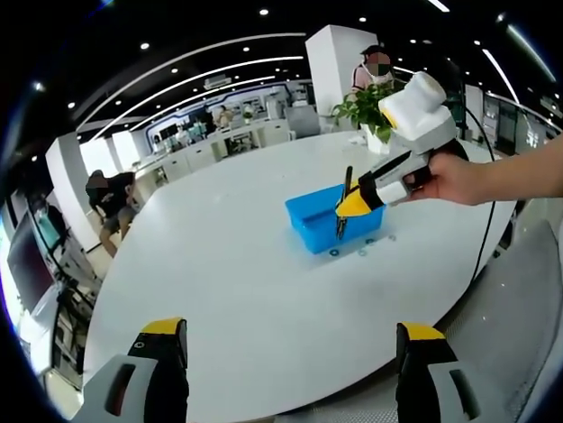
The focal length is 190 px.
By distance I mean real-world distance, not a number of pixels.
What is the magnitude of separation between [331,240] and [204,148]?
252.6 cm

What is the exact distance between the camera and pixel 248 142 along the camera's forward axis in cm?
462.0

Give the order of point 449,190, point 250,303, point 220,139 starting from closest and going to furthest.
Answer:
1. point 449,190
2. point 250,303
3. point 220,139

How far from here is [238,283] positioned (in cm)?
30.3

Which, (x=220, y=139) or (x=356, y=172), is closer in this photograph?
(x=356, y=172)

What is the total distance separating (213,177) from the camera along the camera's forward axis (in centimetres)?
83.8

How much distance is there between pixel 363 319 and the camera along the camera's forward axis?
203mm

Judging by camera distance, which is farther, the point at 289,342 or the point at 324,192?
the point at 324,192

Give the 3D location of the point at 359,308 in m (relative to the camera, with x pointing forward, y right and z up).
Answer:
(0.219, 0.106, -0.130)

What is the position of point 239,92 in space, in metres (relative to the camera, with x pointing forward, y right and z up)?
(4.672, -1.265, 3.478)

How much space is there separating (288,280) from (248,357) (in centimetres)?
13.7

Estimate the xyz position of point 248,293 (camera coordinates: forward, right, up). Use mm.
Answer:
(282, -55, -130)

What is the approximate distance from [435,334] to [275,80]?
6.078 meters

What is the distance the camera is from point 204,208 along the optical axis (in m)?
0.582

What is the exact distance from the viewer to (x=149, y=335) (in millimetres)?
64

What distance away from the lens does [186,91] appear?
411.3 cm

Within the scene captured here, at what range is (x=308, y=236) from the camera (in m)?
0.306

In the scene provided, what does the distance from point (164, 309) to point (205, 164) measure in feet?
8.167

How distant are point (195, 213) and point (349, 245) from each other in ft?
1.566

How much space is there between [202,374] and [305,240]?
27.8cm

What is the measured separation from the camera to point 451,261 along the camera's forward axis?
0.227m

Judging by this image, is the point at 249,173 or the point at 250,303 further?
the point at 249,173

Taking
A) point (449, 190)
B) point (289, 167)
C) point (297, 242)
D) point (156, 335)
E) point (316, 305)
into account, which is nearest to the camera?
point (156, 335)
